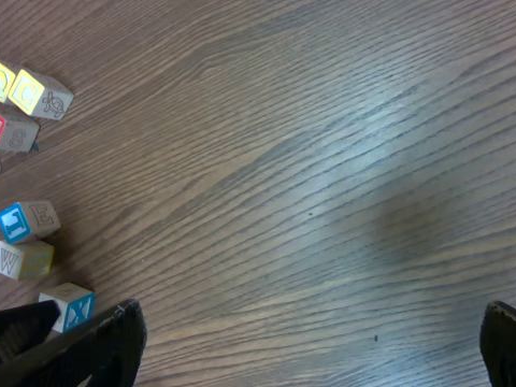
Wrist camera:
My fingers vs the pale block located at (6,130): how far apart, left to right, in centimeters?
27.3 centimeters left
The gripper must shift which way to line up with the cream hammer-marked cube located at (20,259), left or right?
Left
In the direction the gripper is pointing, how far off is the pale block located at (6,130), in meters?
0.230 meters
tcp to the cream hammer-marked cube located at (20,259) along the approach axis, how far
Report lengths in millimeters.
182 millimeters
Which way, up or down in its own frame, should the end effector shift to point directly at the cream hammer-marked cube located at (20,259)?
Down
